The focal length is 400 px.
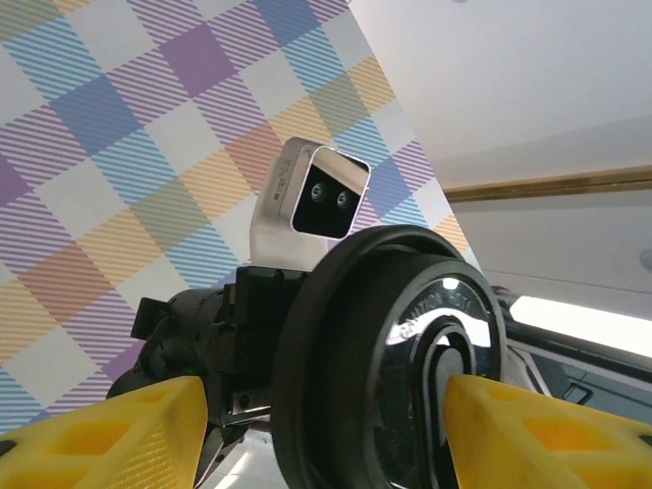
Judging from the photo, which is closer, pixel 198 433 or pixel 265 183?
pixel 198 433

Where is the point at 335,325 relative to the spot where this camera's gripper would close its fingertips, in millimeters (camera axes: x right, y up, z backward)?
(3, 16, -4)

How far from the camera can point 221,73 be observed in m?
0.64

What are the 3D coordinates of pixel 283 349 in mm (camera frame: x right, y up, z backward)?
(-9, -25, -95)

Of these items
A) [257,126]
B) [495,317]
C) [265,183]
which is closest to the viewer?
[495,317]

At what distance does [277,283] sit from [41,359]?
1.886 ft

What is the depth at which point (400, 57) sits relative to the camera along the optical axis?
2180 mm

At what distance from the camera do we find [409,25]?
199.7 centimetres

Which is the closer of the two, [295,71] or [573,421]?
[573,421]

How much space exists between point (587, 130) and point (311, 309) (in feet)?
6.51

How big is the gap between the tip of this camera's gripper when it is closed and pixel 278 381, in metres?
0.01

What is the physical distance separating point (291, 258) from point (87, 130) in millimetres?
527

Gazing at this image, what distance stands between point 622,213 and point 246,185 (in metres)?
1.83

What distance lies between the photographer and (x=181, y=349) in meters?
0.23

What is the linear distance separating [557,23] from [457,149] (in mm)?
900

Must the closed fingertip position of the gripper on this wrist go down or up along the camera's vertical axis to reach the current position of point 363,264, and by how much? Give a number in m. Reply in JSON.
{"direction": "up", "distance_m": 0.030}

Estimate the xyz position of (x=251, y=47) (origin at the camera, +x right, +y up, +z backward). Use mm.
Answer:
(-114, 327, -656)

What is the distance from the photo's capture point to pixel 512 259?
2584 mm

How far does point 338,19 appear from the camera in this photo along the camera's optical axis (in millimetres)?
706

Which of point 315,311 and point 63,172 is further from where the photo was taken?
point 63,172

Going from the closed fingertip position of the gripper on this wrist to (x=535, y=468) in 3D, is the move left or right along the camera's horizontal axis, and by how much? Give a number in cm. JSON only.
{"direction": "right", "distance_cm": 3.0}

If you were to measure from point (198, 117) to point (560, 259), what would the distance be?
2.25 meters

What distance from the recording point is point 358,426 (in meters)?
0.08

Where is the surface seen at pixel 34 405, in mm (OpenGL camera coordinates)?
(-413, -231, -572)

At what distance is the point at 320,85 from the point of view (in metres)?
0.70

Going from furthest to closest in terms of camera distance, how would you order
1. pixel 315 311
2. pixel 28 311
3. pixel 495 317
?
pixel 28 311
pixel 495 317
pixel 315 311

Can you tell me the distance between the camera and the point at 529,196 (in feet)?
6.98
